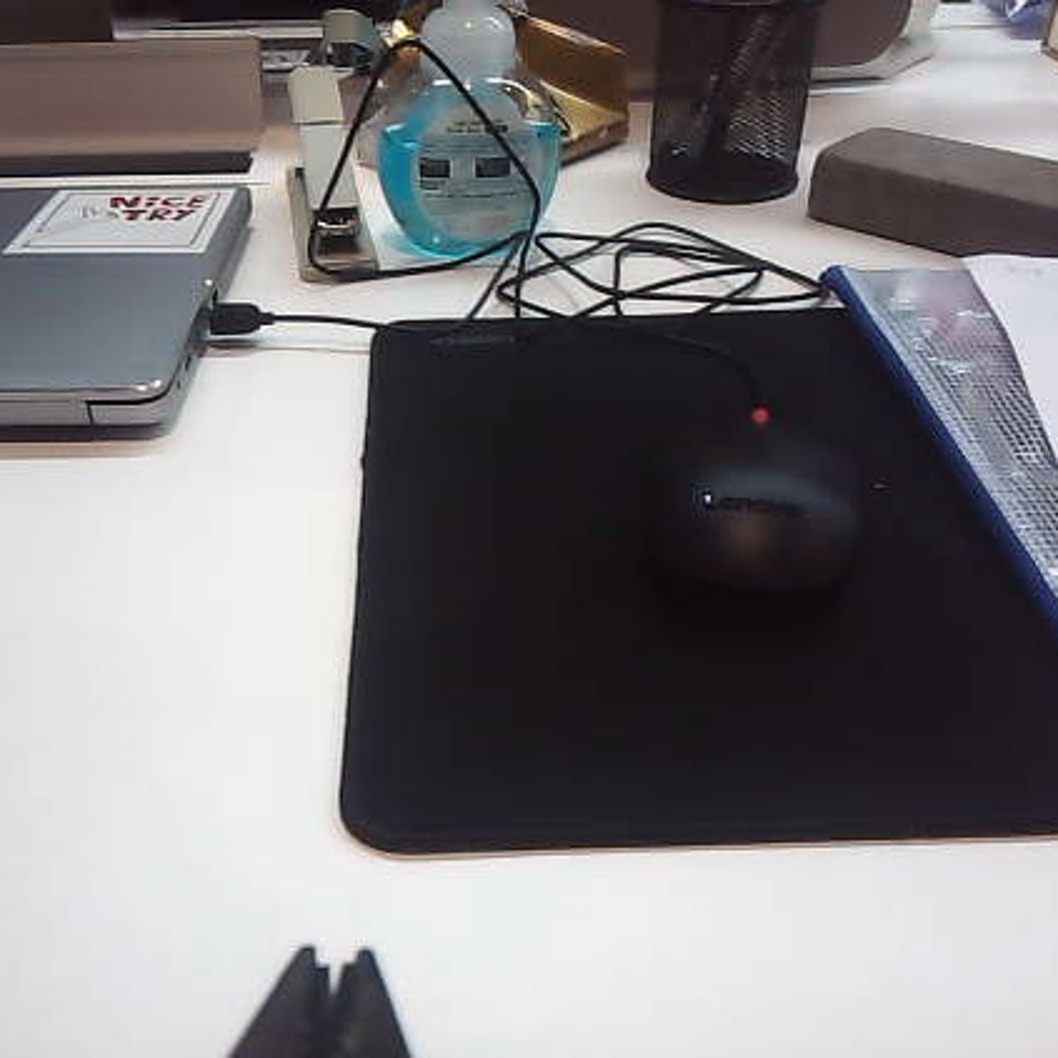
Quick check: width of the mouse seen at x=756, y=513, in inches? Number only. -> 2.3
